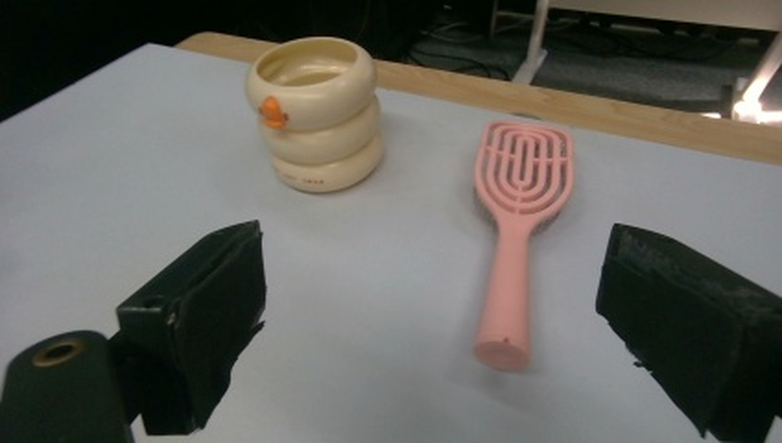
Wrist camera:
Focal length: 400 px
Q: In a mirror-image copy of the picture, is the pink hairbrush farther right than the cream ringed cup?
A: no
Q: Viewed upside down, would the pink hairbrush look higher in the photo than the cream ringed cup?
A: yes
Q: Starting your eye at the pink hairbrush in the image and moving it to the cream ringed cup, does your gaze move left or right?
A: left
